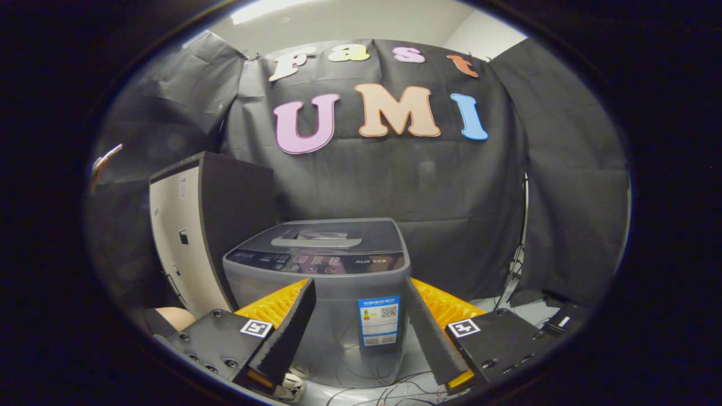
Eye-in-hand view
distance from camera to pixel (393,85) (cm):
61.1
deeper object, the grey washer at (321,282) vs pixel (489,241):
pixel (489,241)
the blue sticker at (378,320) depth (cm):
25.4
